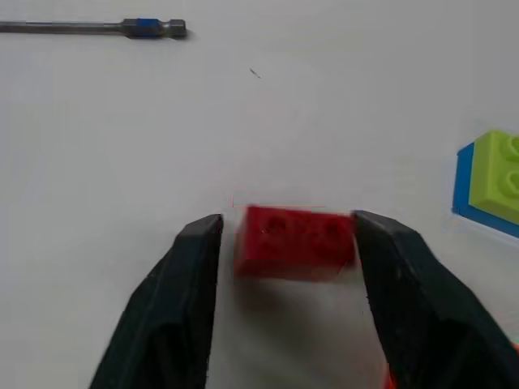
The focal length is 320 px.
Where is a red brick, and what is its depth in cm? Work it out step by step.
Location: (298, 239)
Opposite edges: (241, 240), (353, 250)
Size in pixels = √((353 − 241)² + (250 − 240)²) = 112 px
Physical size ≈ 3.4 cm
Depth = focal length × physical size ÷ size in pixels = 320 × 3.4 ÷ 112 = 9.7 cm
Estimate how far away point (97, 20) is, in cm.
14.5
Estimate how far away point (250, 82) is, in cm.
14.5
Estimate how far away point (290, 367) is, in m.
0.096
